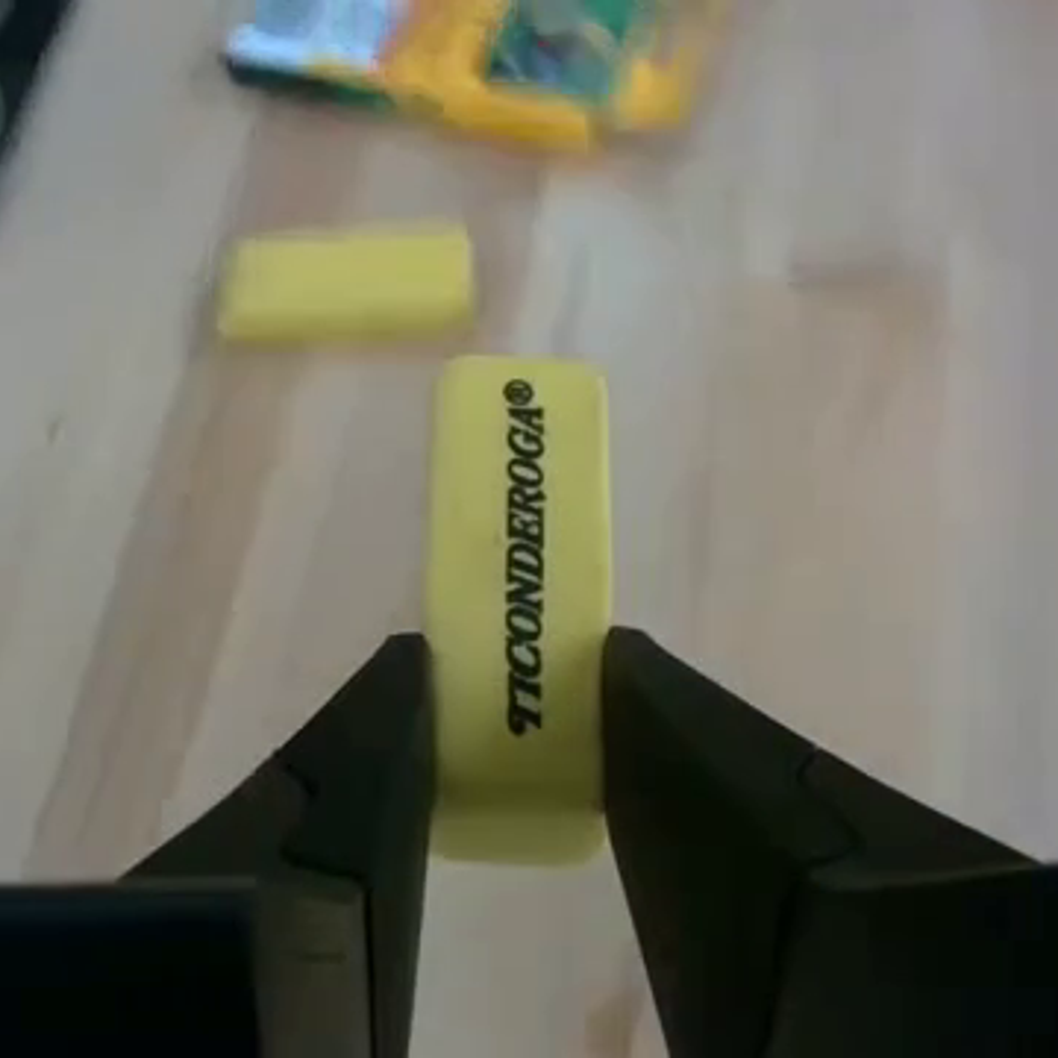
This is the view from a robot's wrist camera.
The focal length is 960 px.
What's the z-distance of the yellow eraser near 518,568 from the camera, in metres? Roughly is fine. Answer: 0.10
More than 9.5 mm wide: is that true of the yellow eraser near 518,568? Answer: yes
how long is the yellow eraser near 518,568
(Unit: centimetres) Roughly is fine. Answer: 6
